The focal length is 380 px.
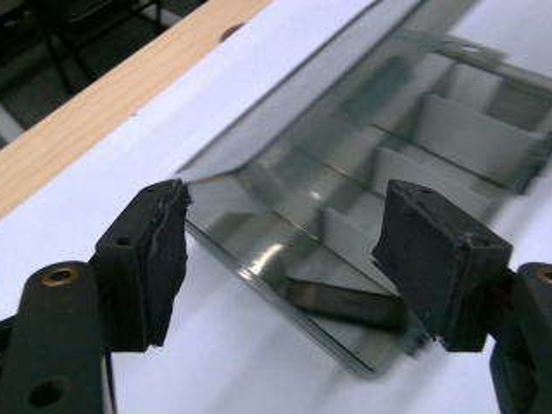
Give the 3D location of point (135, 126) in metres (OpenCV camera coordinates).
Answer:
(-0.113, -0.064, 0.294)

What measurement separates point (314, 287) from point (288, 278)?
18 mm

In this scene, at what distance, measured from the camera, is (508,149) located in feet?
0.69

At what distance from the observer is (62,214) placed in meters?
0.26

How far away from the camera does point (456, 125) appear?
22.3 centimetres

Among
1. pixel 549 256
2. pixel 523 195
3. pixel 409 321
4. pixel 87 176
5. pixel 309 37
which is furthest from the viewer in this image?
pixel 309 37

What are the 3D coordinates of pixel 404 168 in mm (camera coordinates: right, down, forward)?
(68, -21, 202)

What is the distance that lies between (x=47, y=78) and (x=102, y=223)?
150.1cm

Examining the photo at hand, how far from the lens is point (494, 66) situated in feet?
0.78

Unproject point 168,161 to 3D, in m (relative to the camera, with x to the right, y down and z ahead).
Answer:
(-0.079, -0.034, 0.271)

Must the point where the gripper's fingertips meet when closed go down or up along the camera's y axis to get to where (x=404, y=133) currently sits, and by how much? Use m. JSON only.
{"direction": "up", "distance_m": 0.047}

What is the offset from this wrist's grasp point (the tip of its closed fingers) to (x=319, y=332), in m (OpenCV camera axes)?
(0.014, 0.051, 0.046)

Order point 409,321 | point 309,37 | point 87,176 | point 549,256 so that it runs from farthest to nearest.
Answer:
1. point 309,37
2. point 87,176
3. point 549,256
4. point 409,321

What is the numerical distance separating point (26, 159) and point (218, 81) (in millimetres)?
182

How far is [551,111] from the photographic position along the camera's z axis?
0.737ft

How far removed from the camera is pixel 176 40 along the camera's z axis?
1.274 ft

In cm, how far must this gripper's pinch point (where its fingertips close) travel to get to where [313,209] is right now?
12.5

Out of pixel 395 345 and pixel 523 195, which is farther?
pixel 523 195

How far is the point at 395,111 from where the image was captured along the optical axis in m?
0.25

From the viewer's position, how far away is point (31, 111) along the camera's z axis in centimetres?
132.6

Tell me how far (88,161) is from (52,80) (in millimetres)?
1424

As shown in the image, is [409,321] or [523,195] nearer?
[409,321]

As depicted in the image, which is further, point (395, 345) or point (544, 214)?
point (544, 214)

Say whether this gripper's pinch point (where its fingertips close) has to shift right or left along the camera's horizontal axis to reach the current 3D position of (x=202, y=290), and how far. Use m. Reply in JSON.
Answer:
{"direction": "left", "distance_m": 0.047}

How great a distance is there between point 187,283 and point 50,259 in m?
0.10

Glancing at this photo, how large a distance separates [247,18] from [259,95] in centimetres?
15.3

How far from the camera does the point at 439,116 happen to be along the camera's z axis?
0.23m
